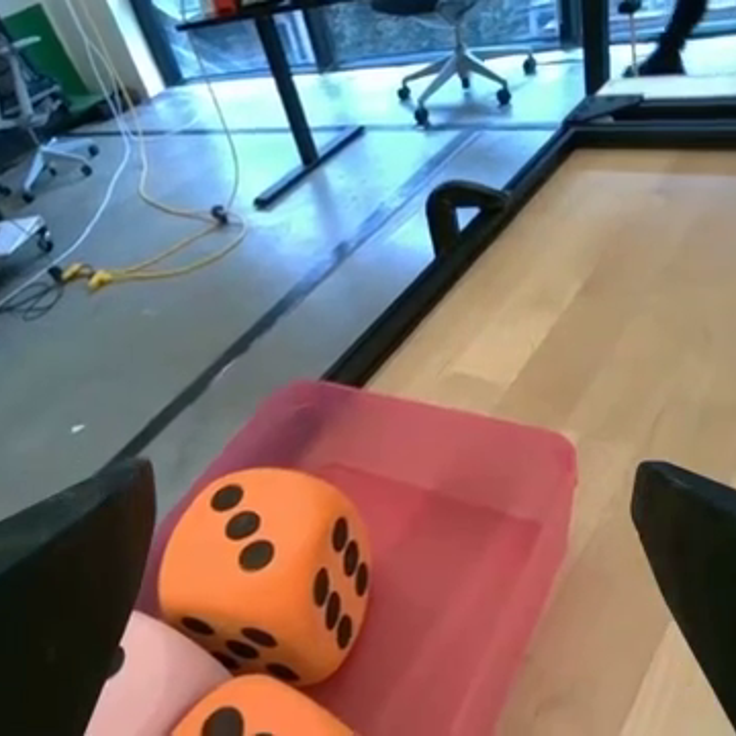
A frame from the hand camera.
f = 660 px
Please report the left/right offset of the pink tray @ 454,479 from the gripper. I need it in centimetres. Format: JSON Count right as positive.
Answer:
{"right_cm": 6.1}
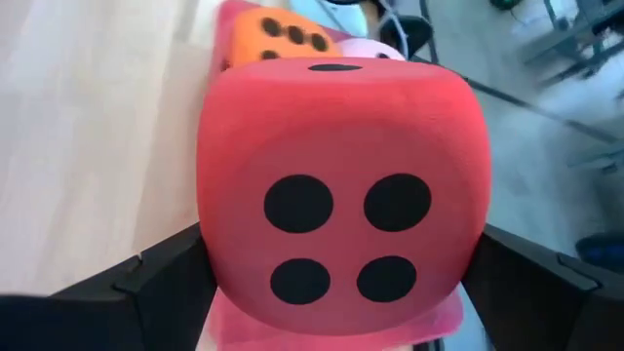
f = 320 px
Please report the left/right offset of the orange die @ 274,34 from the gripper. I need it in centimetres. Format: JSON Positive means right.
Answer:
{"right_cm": -3.5}
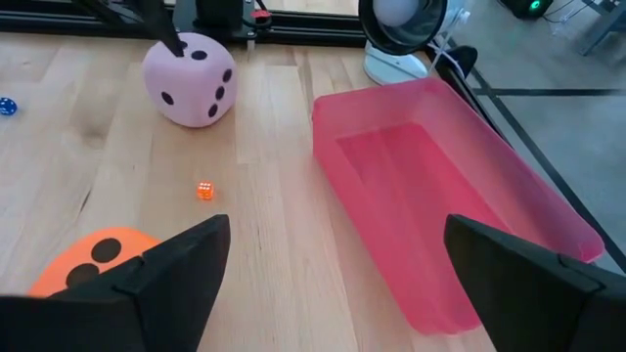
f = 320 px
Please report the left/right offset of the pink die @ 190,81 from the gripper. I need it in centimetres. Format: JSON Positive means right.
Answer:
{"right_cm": -13.8}
